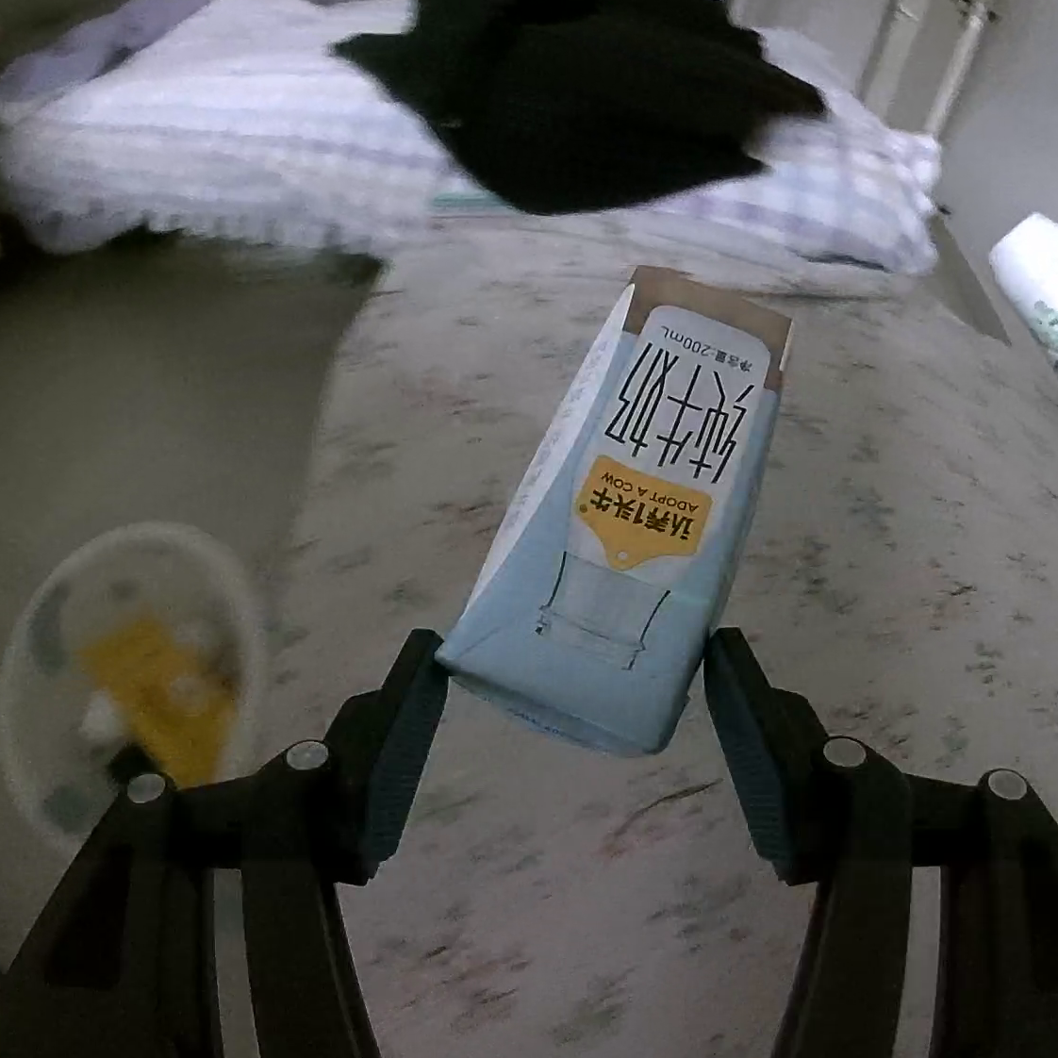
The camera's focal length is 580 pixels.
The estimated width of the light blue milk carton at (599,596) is 1.9 inches.
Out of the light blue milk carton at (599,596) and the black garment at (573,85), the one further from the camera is the black garment.
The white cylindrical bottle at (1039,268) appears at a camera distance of 6.0 inches.
